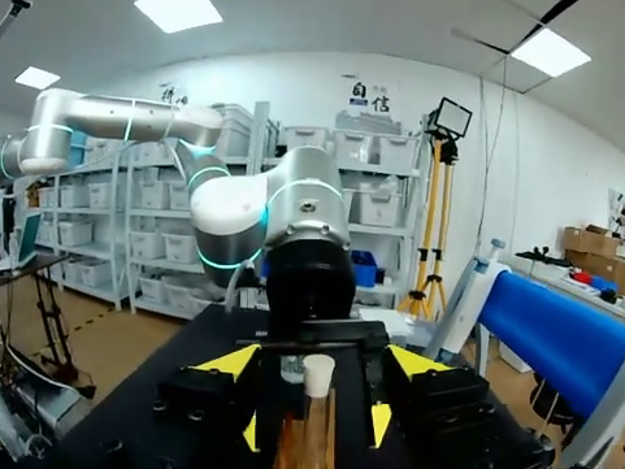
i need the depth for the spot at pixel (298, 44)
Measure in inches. 85.7 in
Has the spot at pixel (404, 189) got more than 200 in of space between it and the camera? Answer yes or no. No
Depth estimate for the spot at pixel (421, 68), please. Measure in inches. 85.7 in
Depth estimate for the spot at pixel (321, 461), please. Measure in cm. 18.6 cm
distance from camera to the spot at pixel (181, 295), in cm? 200.6 cm
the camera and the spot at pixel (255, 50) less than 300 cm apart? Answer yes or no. Yes
